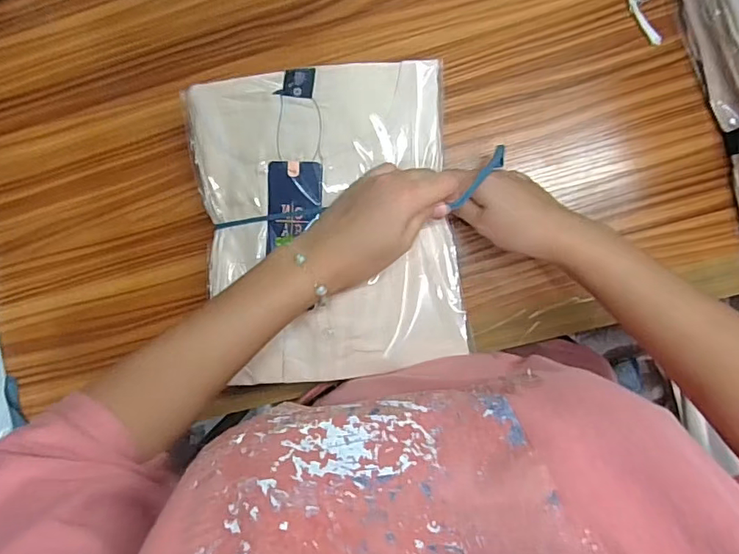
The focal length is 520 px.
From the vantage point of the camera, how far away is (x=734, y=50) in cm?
43.6

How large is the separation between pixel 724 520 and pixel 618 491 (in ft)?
0.10

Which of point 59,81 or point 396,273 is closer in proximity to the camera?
point 396,273

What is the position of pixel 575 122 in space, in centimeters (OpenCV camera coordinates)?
(19.1, -14.5, 49.3)

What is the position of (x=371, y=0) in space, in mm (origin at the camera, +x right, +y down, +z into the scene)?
(1, -273, 502)

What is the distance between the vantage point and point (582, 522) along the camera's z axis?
191mm

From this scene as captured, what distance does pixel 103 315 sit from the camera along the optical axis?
0.53m

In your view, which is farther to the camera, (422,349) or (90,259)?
(90,259)

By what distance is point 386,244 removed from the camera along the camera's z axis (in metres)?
0.36

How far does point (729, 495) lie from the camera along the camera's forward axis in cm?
19.6

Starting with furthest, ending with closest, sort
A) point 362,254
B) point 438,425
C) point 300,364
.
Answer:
point 300,364, point 362,254, point 438,425

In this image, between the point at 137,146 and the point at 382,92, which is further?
the point at 137,146

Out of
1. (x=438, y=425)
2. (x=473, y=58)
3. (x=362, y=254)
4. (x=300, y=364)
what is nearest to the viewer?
(x=438, y=425)

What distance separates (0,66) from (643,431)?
0.65 m

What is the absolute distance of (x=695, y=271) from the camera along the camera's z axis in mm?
488

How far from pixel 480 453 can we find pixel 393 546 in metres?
0.05

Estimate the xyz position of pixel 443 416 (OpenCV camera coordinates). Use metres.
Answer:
(0.033, 0.064, 0.244)

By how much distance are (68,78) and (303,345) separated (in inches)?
14.92

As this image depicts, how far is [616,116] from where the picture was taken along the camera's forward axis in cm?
49.1

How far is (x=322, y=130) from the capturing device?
415 mm

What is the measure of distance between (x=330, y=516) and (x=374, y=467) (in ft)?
0.10

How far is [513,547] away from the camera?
19.0 cm

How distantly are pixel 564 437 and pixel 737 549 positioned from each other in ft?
0.20
